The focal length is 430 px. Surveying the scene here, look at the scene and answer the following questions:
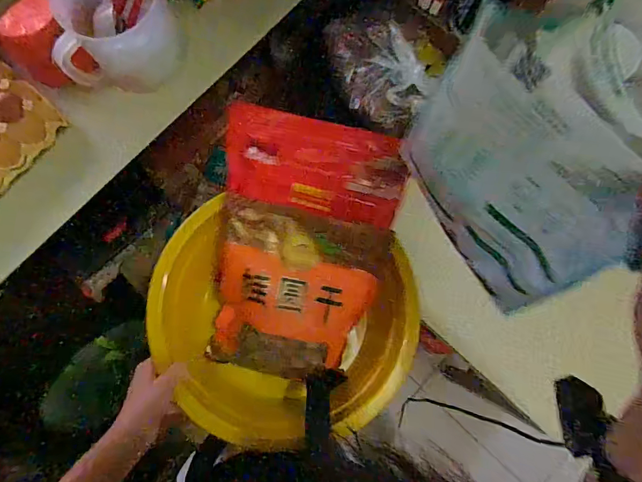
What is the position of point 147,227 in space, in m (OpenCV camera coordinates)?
(-0.317, -0.024, 0.766)

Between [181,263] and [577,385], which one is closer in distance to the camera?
[577,385]

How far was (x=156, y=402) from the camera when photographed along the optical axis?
509 mm

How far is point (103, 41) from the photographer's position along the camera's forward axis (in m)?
0.579

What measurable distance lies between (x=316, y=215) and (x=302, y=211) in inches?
0.76

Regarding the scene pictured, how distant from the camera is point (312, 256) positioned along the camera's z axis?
576 millimetres

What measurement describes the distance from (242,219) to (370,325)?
8.79 inches

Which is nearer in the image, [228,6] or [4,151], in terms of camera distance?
[4,151]

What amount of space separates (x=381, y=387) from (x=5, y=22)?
27.53 inches

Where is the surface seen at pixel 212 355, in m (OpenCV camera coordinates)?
(-0.164, 0.171, 0.633)

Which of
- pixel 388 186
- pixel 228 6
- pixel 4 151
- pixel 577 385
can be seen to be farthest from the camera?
pixel 228 6

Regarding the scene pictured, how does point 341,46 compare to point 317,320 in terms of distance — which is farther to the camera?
point 341,46

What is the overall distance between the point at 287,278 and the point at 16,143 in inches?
17.85

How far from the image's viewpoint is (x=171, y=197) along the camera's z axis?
0.775 meters

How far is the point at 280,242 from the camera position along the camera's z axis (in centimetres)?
57.0

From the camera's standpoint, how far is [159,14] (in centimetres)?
59.4

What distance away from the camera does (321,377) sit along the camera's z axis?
572mm

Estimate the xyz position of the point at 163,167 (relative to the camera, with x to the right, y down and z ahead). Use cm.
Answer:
(-28.1, -13.0, 75.0)

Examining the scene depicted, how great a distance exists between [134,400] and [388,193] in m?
0.397

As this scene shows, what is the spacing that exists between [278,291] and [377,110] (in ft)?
1.118

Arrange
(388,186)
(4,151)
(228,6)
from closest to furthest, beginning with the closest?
(388,186)
(4,151)
(228,6)

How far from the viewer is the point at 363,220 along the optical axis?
1.855 ft

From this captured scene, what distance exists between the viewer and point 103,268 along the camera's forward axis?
2.415 feet
